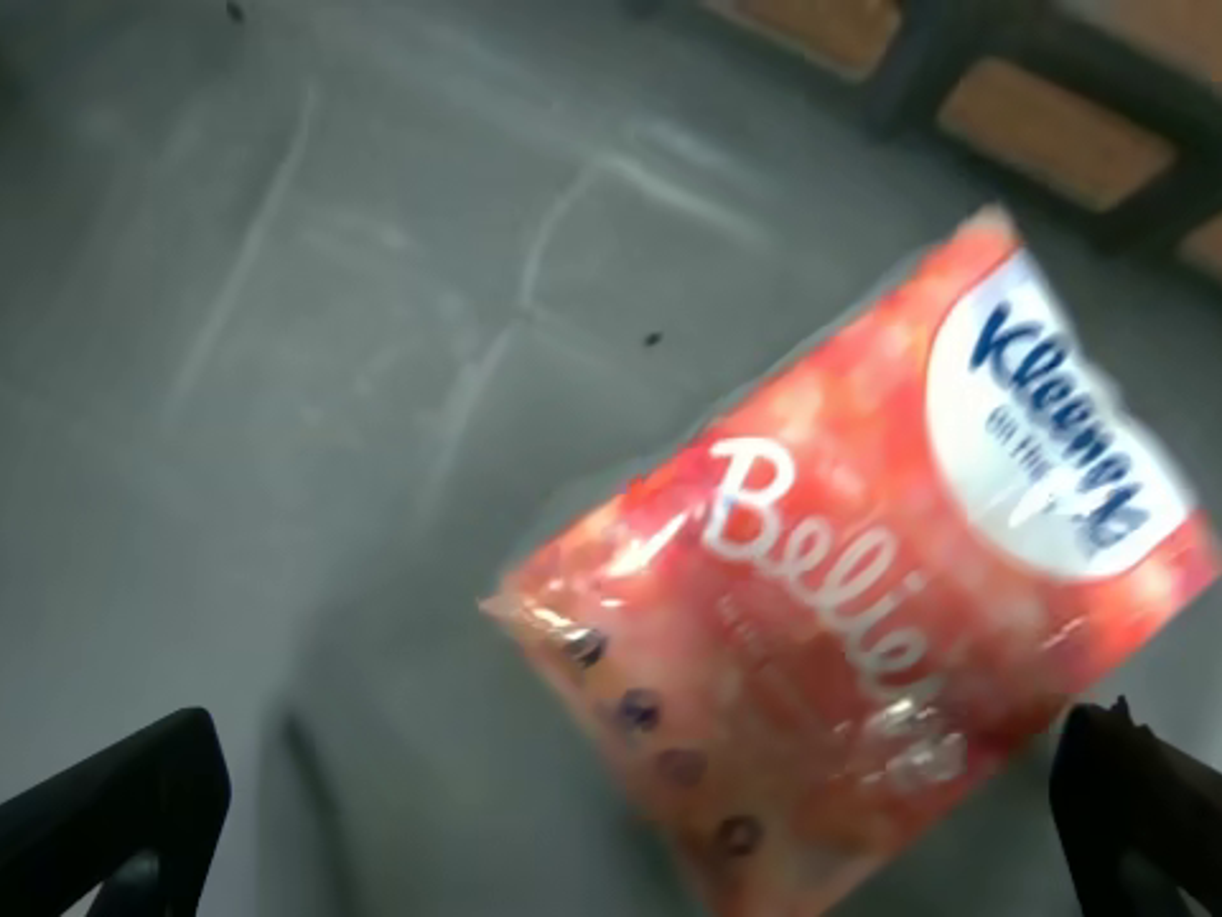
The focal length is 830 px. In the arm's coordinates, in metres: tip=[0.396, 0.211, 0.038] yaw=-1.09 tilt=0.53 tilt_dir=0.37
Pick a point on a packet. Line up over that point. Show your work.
Packet: pixel (752, 663)
Where the gripper would land: (626, 711)
Offset right in the image ≈ 0.014 m
Offset up in the image ≈ 0.010 m
Image right, in the arm's axes = (cos(yaw), sin(yaw)) = (cos(-1.09), sin(-1.09)) = (0.462, -0.887)
Image up, in the arm's axes = (-sin(yaw), cos(yaw)) = (0.887, 0.462)
Move = offset right × image right + offset up × image up = 0.014 × (0.462, -0.887) + 0.010 × (0.887, 0.462) = (0.015, -0.008) m
New position = tip + move = (0.396, 0.211) + (0.015, -0.008) = (0.411, 0.203) m
Distance to move = √(0.015² + (-0.008)²) = 0.017 m
Lined up before moving (within 0.02 m)? 0.017 < 0.02, so yes
